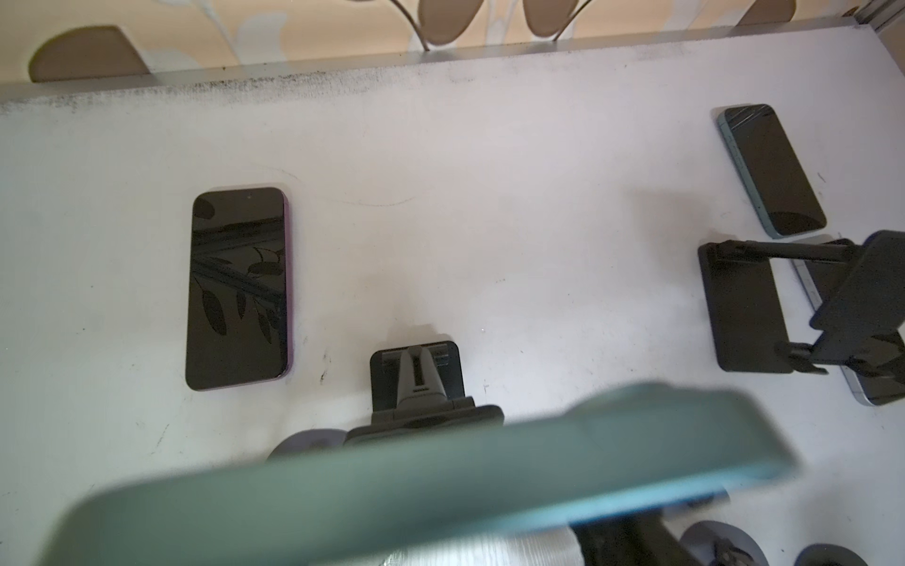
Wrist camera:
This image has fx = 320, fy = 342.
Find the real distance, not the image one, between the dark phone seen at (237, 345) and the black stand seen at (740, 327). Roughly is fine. 43 centimeters
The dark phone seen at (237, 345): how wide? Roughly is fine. 7 centimeters
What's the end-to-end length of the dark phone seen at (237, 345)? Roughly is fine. 15 centimeters
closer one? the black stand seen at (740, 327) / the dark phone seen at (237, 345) The dark phone
